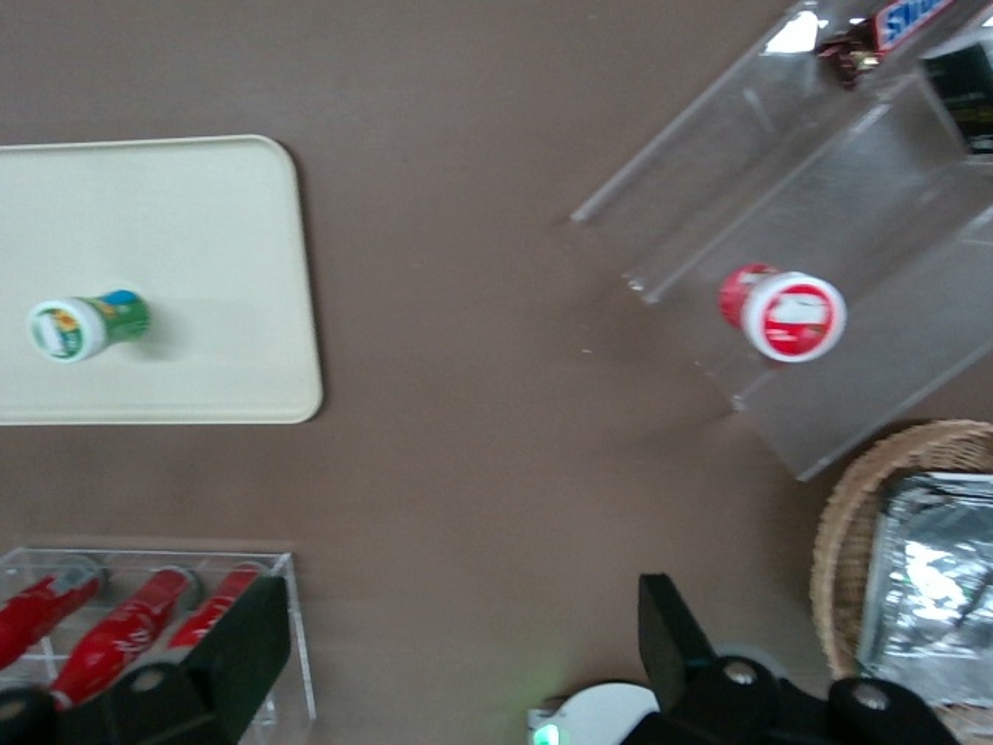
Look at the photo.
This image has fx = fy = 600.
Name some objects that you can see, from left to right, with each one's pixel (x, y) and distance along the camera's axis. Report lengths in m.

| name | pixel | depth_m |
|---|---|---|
| red soda bottle | [31, 613] | 0.567 |
| green bottle with white cap | [70, 329] | 0.498 |
| red soda bottle | [101, 655] | 0.525 |
| cream plastic tray | [208, 230] | 0.549 |
| clear plastic bin | [286, 717] | 0.706 |
| red bottle with white cap | [788, 317] | 0.366 |
| woven wicker basket | [843, 547] | 0.547 |
| Snickers candy bar | [855, 51] | 0.434 |
| clear plastic bin | [869, 190] | 0.495 |
| silver foil package | [928, 609] | 0.547 |

